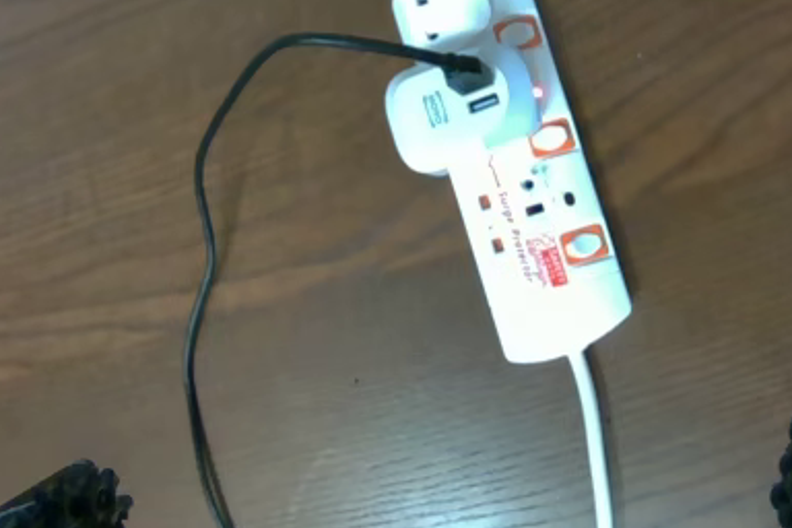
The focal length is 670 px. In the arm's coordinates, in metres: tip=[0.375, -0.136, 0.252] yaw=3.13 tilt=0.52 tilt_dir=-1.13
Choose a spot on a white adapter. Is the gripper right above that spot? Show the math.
White adapter: pixel (432, 116)
Spot straight below the gripper: (541, 341)
Error right in the picture ≈ -0.047 m
Error up in the picture ≈ 0.103 m
Picture right, in the arm's axes = (cos(yaw), sin(yaw)) = (cos(3.13), sin(3.13)) = (-1.000, 0.012)
Picture up, in the arm's axes = (-sin(yaw), cos(yaw)) = (-0.012, -1.000)
Move = error right · picture right + error up · picture up = -0.047 · (-1.000, 0.012) + 0.103 · (-0.012, -1.000) = (0.046, -0.104) m
Target = tip + move = (0.375, -0.136) + (0.046, -0.104) = (0.421, -0.240) m
Length of the move = √(0.046² + (-0.104)²) = 0.114 m
Lined up (within 0.02 m)? 0.114 ≥ 0.02, so no
